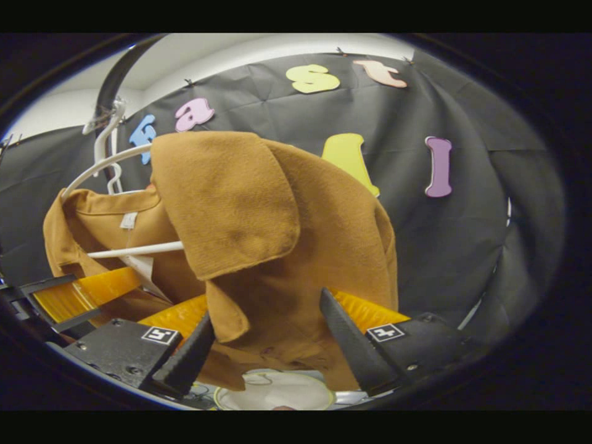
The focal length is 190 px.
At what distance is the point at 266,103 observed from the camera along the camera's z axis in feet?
1.608

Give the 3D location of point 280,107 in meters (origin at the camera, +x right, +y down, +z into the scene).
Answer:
(-0.031, -0.426, 0.488)

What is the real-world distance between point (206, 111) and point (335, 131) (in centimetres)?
48.4

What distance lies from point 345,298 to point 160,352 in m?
0.123

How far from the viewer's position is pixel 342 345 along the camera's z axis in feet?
0.271

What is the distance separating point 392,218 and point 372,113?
405mm

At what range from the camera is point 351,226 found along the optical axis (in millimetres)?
119

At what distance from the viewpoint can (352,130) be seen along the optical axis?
1.573ft

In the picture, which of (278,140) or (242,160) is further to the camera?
(278,140)

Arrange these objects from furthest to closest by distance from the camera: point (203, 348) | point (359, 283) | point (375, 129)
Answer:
1. point (375, 129)
2. point (359, 283)
3. point (203, 348)

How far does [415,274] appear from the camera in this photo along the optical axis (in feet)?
2.080

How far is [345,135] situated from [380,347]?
1.901 ft

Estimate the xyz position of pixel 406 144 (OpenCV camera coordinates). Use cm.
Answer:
(37.5, -29.5, 46.4)

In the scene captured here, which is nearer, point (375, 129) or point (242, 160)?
point (242, 160)

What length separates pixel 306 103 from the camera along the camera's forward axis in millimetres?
465

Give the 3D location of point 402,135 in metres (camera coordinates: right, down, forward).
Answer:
(0.364, -0.326, 0.453)

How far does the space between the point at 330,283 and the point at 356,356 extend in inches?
2.95

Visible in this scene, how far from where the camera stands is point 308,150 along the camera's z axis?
1.783 feet

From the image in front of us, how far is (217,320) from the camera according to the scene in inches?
3.27

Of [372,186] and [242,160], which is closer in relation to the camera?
[242,160]

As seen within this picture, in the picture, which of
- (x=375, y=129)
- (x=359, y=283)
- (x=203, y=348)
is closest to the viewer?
(x=203, y=348)

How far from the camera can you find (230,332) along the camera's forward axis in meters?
0.081

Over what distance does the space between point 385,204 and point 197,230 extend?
60.4 centimetres
